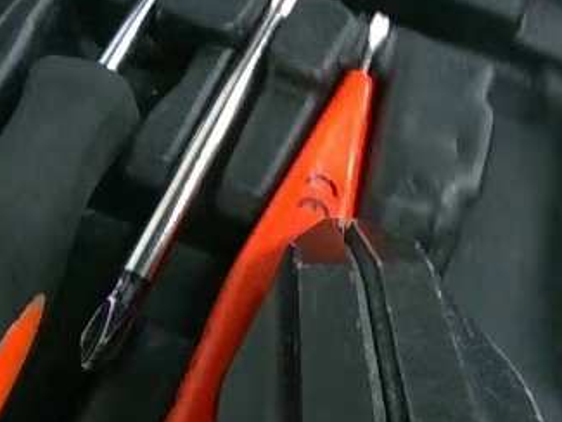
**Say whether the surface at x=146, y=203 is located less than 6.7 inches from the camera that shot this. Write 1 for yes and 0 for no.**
1

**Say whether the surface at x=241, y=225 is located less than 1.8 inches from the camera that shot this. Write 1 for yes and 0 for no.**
0

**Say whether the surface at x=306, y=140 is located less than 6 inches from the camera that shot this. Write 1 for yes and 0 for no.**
1

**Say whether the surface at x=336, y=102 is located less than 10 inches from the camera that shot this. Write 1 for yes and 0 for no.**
1

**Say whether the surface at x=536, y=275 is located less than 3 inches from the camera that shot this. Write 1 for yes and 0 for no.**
0

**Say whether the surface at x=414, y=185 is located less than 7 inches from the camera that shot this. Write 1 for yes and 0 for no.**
1

